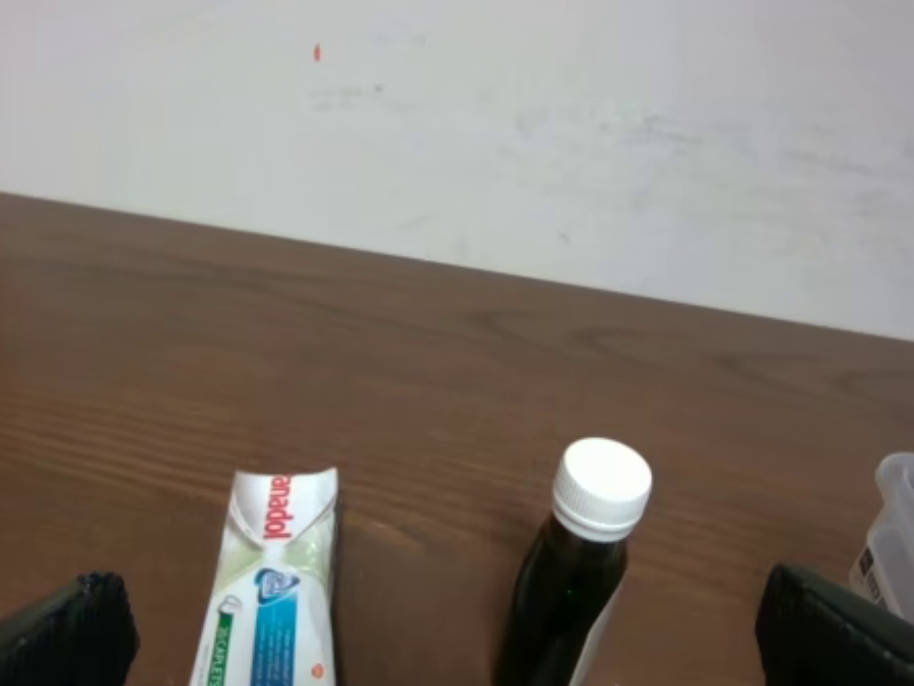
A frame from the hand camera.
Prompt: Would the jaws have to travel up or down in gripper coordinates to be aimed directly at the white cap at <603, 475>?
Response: down

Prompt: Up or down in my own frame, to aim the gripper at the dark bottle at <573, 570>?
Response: down

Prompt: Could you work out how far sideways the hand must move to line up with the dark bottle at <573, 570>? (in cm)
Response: right 4.8 cm

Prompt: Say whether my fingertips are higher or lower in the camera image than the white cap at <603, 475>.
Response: lower

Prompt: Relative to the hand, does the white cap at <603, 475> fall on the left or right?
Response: right

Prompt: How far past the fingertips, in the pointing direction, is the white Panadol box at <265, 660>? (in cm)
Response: 9.3 cm

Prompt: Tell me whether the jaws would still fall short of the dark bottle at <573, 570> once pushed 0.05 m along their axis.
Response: yep

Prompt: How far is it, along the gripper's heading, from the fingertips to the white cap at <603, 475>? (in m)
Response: 0.105 m

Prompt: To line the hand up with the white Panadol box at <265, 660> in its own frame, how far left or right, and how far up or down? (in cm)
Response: left 5.8 cm, then down 12.3 cm

